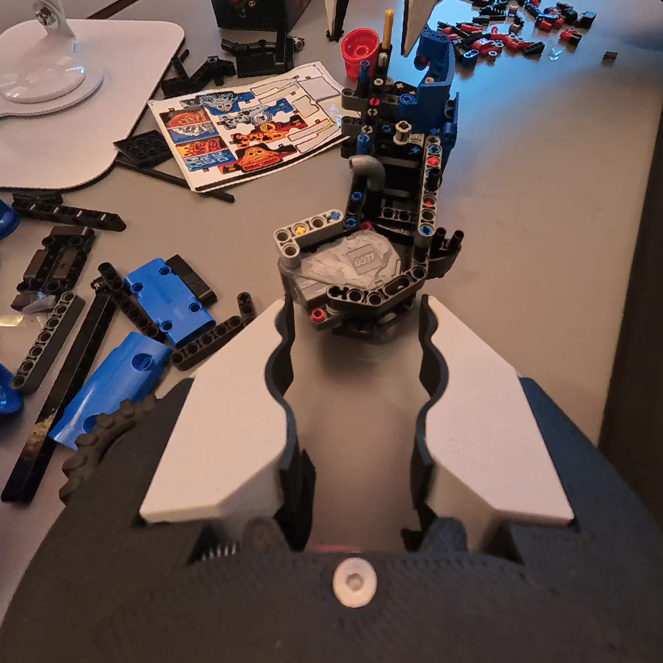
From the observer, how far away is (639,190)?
0.717ft

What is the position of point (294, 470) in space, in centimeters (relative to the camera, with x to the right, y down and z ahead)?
(-0.7, 2.9, 7.4)

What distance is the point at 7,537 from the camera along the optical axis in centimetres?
15.2

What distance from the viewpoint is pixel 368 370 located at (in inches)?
6.87

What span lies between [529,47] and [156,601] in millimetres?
425

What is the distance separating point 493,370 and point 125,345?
16.8cm

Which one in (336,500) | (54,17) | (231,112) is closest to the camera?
(336,500)

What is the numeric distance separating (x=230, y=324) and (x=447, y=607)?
16.0 centimetres

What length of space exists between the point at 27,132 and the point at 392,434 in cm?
33.6

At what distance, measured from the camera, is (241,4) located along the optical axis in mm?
329

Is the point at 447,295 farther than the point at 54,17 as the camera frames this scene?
No

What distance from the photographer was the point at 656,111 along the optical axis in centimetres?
25.5

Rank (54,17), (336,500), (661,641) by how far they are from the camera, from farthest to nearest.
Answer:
(54,17) > (336,500) > (661,641)

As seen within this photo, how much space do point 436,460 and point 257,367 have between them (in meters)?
0.052

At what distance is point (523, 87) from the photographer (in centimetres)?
27.9

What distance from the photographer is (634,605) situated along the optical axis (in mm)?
46

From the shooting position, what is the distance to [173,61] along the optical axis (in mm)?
309

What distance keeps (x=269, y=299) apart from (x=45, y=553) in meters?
0.150

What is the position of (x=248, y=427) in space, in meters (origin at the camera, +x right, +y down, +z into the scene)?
(-0.018, 0.021, 0.079)

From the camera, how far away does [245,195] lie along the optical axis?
0.240 meters

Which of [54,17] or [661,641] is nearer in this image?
[661,641]

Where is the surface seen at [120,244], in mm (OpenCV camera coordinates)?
(-126, -52, 226)
